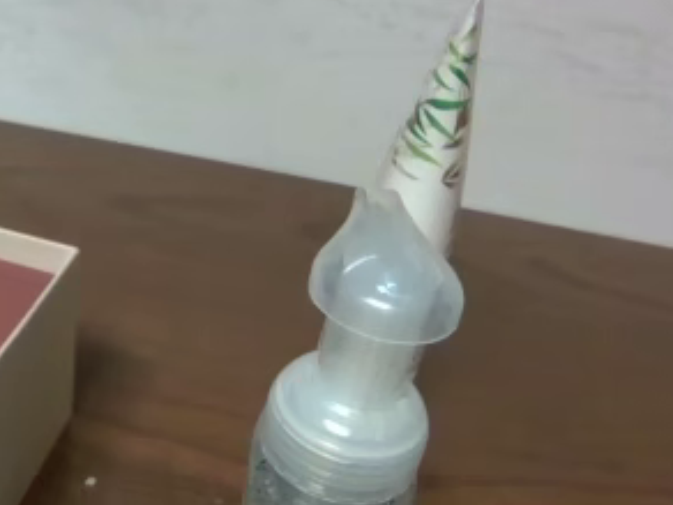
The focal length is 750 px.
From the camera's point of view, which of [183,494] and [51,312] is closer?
[51,312]

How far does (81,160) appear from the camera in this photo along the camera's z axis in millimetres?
561

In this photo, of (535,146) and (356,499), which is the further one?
(535,146)

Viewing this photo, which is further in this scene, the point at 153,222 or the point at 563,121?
the point at 563,121

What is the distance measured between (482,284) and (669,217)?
7.40 inches

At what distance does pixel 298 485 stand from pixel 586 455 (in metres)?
0.268

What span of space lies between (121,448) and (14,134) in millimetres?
353

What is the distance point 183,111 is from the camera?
58.9 centimetres

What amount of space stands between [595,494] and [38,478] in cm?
26.0

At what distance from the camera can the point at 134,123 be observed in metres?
0.593

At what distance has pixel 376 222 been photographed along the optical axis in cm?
17.5

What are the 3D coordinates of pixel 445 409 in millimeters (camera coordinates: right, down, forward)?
(55, 82, 406)

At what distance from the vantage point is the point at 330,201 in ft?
1.942

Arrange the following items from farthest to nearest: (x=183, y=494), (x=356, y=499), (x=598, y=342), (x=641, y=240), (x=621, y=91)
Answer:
(x=641, y=240), (x=621, y=91), (x=598, y=342), (x=183, y=494), (x=356, y=499)

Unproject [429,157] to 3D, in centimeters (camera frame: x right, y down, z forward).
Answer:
(3.3, -3.5, 29.7)

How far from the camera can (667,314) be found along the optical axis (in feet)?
1.815

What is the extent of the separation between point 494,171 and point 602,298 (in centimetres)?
12.6

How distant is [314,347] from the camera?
42.7 cm

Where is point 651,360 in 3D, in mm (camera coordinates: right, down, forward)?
(186, 67, 495)

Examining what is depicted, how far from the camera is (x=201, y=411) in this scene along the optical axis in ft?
1.179

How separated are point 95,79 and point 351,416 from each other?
0.479 metres

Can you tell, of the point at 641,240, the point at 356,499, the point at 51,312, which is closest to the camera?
the point at 356,499

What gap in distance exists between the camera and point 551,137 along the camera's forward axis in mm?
600
